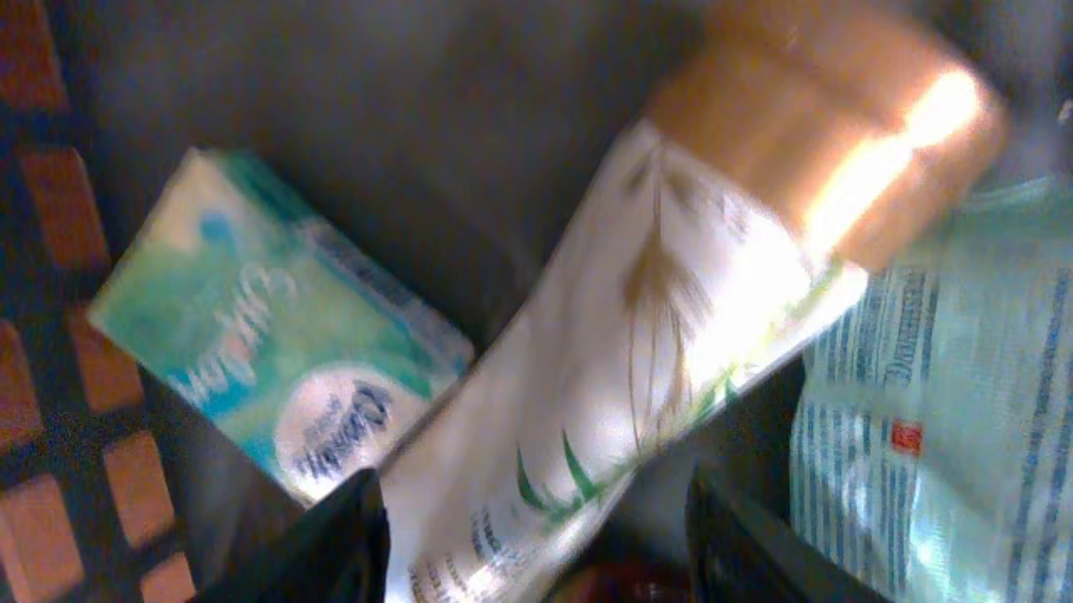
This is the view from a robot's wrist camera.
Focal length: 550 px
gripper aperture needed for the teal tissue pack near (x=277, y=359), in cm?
5.0 centimetres.
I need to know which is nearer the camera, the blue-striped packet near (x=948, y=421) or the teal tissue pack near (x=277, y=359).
The blue-striped packet.
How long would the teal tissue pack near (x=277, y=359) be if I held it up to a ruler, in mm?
71 millimetres.
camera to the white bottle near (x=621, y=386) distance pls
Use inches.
3.2 inches.
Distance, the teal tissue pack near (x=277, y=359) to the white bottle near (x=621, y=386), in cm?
7.6 centimetres.
